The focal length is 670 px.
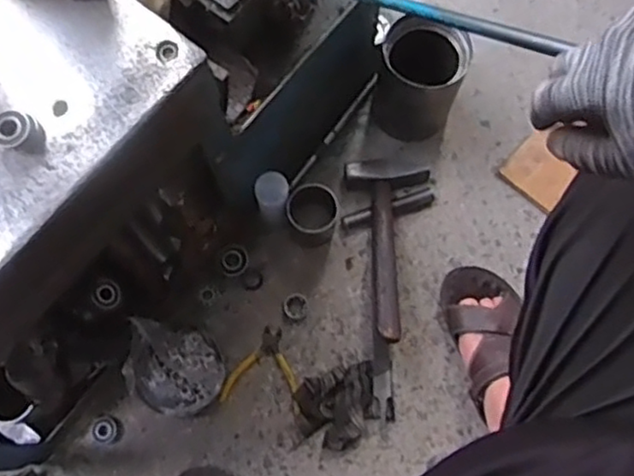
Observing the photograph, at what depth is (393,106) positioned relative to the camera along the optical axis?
1.010m

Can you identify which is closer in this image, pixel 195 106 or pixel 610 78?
pixel 610 78

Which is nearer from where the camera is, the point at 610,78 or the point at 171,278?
the point at 610,78

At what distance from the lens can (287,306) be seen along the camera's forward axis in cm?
95.4

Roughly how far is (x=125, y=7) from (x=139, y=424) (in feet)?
1.836

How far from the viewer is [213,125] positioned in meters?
0.689

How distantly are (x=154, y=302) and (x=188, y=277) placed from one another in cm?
5.9

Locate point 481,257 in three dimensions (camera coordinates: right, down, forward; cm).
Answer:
(23.9, 2.8, 98.0)

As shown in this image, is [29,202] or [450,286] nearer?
[29,202]

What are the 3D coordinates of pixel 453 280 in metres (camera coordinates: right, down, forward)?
(0.192, 0.059, 0.951)

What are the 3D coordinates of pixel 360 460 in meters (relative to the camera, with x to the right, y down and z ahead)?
(0.057, 0.294, 0.903)

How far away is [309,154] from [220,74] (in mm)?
347

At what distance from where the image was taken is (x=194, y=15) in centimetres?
71.4

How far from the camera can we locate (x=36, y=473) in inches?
34.70

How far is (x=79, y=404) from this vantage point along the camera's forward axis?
0.895 m

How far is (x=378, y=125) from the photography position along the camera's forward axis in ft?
3.405

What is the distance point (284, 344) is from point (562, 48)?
1.993 ft

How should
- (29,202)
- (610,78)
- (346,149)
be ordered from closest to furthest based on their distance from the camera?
(610,78)
(29,202)
(346,149)

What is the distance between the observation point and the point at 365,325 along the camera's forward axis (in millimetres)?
951

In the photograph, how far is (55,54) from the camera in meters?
0.578

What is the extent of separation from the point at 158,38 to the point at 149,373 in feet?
1.591

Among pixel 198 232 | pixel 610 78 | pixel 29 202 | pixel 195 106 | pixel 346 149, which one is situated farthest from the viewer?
pixel 346 149

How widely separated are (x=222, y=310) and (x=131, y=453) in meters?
0.222
